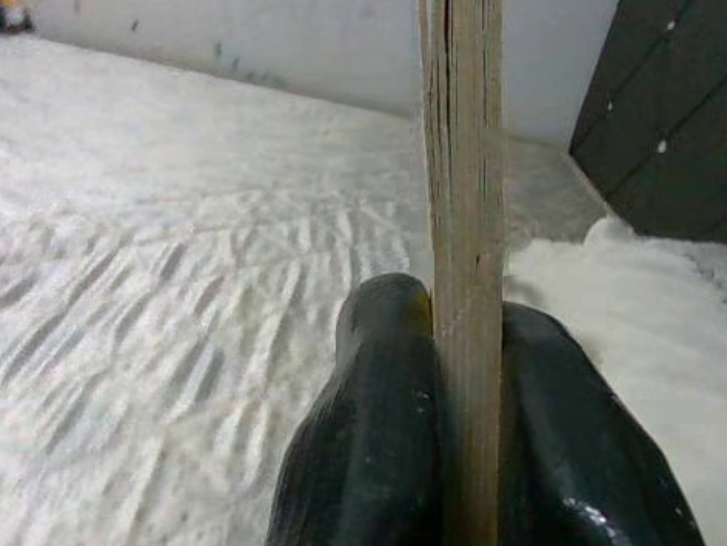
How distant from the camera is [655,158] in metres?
1.05

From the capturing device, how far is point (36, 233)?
76.0 centimetres

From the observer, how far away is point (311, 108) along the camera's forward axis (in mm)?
1375

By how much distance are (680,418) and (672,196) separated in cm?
62.1

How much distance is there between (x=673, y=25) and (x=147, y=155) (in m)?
0.93

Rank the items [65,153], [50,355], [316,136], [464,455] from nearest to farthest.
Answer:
1. [464,455]
2. [50,355]
3. [65,153]
4. [316,136]

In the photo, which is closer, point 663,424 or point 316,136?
point 663,424

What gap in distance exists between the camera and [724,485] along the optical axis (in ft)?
1.34

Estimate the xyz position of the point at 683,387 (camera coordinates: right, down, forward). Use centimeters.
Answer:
(25.8, 9.3, 48.3)

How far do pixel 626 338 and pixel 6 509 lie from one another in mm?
507

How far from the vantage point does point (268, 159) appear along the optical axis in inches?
42.52

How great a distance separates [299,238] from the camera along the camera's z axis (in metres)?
0.87

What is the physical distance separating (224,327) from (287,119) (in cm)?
71.6

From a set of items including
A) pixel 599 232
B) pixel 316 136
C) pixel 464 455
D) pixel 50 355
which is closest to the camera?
pixel 464 455

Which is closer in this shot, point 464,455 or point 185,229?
point 464,455

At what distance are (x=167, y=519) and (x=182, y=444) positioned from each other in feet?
0.23

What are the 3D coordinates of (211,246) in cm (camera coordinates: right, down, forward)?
(-19.0, -3.4, 80.6)

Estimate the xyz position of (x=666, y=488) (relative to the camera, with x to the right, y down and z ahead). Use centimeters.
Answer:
(2.9, 2.1, 5.8)

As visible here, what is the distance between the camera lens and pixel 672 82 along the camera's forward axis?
1037 millimetres

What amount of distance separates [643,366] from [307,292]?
394mm

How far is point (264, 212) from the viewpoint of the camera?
913mm

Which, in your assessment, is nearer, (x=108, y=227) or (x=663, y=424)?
(x=663, y=424)

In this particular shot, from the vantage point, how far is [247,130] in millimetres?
1186
